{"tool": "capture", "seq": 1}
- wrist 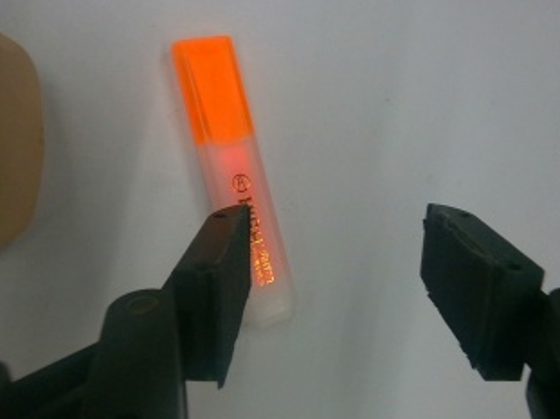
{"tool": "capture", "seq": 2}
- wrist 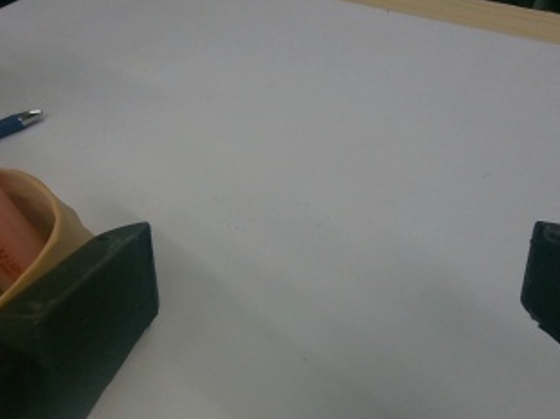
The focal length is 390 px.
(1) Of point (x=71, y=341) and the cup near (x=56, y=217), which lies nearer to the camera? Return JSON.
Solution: {"estimate": "point (x=71, y=341)"}
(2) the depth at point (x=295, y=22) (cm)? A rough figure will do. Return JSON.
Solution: {"estimate_cm": 36}
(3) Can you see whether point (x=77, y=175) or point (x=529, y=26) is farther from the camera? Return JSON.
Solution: {"estimate": "point (x=529, y=26)"}
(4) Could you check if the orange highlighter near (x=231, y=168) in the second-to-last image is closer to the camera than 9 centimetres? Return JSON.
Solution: {"estimate": false}
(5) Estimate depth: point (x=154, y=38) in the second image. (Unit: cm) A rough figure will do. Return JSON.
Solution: {"estimate_cm": 37}
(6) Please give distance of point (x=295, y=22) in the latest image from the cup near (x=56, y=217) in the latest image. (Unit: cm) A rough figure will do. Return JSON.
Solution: {"estimate_cm": 30}
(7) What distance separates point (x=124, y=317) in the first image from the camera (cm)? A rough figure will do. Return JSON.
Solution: {"estimate_cm": 6}
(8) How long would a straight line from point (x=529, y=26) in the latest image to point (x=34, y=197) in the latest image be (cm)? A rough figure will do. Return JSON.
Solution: {"estimate_cm": 40}
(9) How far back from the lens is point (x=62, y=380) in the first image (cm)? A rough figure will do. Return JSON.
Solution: {"estimate_cm": 6}
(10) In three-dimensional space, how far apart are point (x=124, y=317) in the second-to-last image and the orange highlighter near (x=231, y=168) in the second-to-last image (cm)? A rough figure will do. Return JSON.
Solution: {"estimate_cm": 9}
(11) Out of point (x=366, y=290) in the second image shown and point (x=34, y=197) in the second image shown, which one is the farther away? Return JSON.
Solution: {"estimate": "point (x=366, y=290) in the second image shown"}
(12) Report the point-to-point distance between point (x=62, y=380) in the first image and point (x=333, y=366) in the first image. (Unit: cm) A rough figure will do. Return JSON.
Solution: {"estimate_cm": 15}
